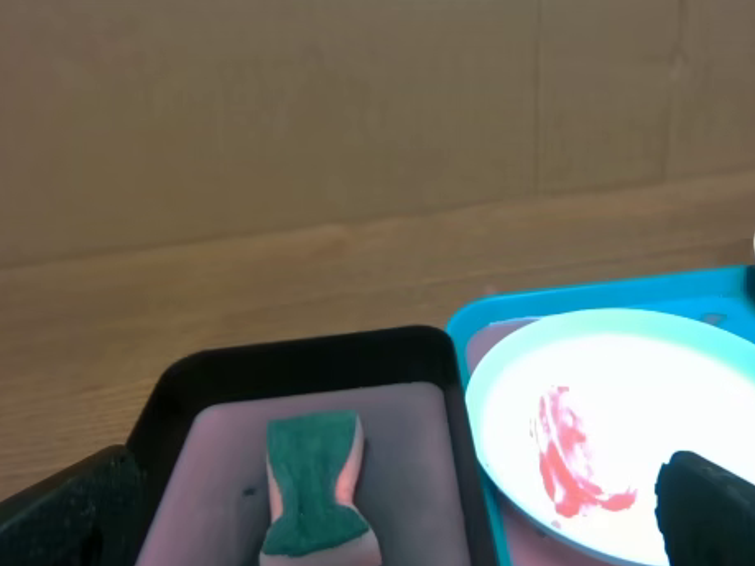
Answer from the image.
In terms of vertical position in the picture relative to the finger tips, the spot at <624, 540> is further down.
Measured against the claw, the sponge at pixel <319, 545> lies left.
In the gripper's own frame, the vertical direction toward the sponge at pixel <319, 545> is down.
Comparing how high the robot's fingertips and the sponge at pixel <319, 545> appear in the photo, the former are higher.
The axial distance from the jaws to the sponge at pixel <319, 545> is 91 millimetres.
